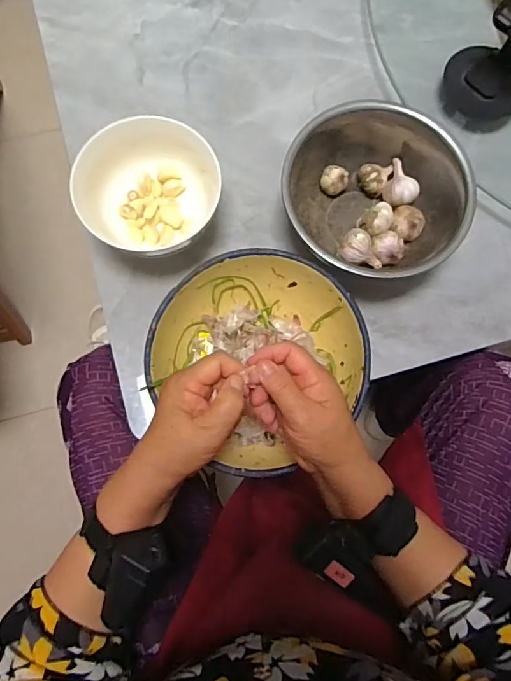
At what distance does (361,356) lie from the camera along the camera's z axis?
41.3 centimetres

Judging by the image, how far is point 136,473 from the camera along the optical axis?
33.0 centimetres

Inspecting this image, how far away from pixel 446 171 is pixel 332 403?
0.29 metres

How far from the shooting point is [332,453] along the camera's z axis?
33.1 cm

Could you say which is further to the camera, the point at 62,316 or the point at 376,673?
the point at 62,316

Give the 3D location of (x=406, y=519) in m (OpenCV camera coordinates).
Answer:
(0.115, 0.135, 0.352)

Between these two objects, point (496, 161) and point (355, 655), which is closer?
point (355, 655)

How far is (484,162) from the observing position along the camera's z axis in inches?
22.28

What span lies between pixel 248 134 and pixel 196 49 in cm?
13.3

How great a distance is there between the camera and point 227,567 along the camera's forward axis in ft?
1.58

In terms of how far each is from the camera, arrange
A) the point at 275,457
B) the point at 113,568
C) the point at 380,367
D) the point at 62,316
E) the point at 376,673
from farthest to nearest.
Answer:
the point at 62,316 → the point at 380,367 → the point at 275,457 → the point at 113,568 → the point at 376,673

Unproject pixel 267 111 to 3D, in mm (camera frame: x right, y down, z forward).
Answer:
(15, -269, 543)

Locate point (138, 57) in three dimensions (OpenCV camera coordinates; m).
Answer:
(-0.140, -0.339, 0.556)

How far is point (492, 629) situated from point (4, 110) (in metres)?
1.29

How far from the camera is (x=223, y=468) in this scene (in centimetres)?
39.1

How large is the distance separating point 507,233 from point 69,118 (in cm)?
51.6

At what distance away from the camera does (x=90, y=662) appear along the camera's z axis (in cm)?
34.5

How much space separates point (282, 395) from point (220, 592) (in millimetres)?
251

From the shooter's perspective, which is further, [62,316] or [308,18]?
[62,316]

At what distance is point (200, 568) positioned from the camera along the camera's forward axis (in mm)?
479

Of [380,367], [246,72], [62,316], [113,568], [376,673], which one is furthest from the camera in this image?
[62,316]

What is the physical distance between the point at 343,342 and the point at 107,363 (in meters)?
0.25

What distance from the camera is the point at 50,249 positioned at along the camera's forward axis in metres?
0.97
